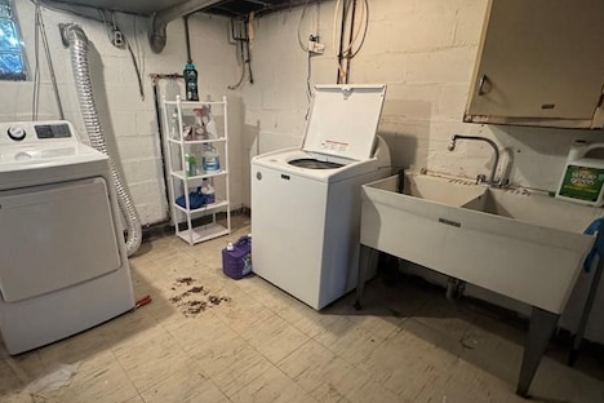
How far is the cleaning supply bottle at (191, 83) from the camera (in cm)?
285.0
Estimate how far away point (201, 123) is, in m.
2.971
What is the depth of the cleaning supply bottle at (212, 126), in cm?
295.3
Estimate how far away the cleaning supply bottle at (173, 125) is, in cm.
293.9
